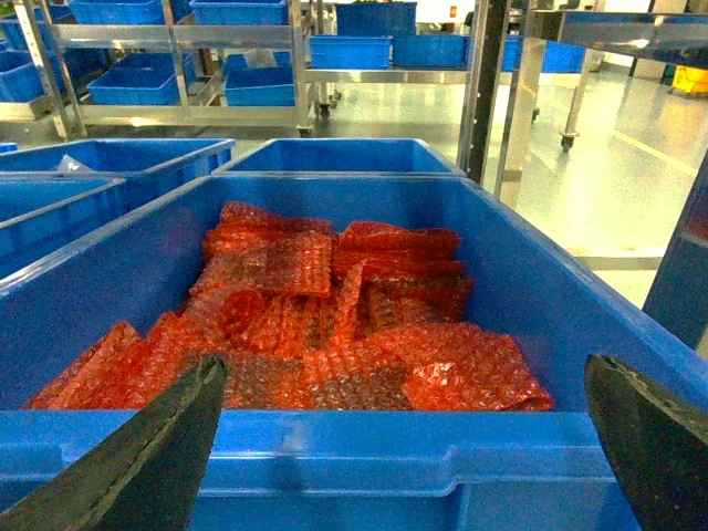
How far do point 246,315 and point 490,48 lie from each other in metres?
0.671

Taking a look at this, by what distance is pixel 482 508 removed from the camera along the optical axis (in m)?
0.157

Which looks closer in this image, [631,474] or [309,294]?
[631,474]

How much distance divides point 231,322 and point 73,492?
31.4cm

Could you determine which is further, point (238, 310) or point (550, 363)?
point (238, 310)

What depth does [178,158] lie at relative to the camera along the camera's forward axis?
0.740 meters

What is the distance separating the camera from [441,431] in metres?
0.152

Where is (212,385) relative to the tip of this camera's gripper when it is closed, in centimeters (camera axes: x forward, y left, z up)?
(-0.8, 4.0, 0.0)

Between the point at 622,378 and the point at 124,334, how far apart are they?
1.068ft

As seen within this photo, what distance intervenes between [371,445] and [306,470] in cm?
2.2

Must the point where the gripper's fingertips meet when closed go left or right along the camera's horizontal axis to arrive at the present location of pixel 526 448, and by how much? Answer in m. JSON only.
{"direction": "right", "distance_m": 0.045}

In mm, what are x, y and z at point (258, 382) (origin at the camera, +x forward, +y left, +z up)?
(294, 68, -71)

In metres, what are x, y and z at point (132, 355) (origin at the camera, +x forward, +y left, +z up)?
(0.287, 0.149, -0.052)

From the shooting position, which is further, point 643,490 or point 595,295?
point 595,295

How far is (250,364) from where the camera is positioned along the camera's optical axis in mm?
309

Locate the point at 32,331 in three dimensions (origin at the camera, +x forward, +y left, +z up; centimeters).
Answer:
(26.1, 19.4, -3.3)

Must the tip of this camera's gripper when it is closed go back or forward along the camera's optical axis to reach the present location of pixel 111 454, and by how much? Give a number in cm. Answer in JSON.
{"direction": "back", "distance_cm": 3.1}

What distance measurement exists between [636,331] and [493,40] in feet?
2.350

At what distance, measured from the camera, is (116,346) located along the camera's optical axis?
0.307 metres

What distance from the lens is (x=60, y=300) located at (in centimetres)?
28.4

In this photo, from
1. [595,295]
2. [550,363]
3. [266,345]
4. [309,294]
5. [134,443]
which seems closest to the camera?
[134,443]

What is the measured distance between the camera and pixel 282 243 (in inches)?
19.97

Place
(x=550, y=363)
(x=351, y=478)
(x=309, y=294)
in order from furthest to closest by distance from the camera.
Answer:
(x=309, y=294), (x=550, y=363), (x=351, y=478)

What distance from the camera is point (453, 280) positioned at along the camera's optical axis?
0.502 meters

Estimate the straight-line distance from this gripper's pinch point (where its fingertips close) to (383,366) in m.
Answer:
0.212

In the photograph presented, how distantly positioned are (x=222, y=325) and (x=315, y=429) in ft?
0.758

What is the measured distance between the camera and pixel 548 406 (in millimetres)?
275
